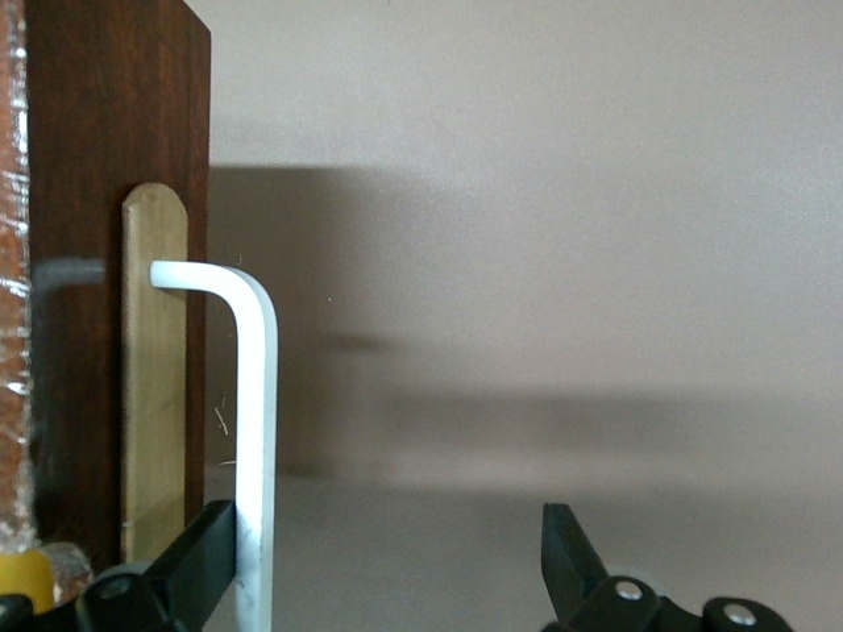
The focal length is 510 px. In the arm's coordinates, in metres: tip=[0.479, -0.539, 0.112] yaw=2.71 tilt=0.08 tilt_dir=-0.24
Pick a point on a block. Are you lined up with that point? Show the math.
Block: pixel (24, 581)
Going straight down, the gripper lands at: (424, 410)
Error right in the picture ≈ -0.082 m
Error up in the picture ≈ 0.006 m (as if seen from straight overhead; perspective puts the point's pixel below the landing spot)
Picture right, in the arm's axes = (cos(yaw), sin(yaw)) = (cos(2.71), sin(2.71)) = (-0.908, 0.418)
Picture up, in the arm's axes = (-sin(yaw), cos(yaw)) = (-0.418, -0.908)
Move = error right × picture right + error up × picture up = -0.082 × (-0.908, 0.418) + 0.006 × (-0.418, -0.908) = (0.072, -0.040) m
Target = tip + move = (0.479, -0.539) + (0.072, -0.040) = (0.551, -0.579) m
Length of the move = √(0.072² + (-0.040)²) = 0.082 m
Lined up (within 0.02 m)? 0.082 ≥ 0.02, so no
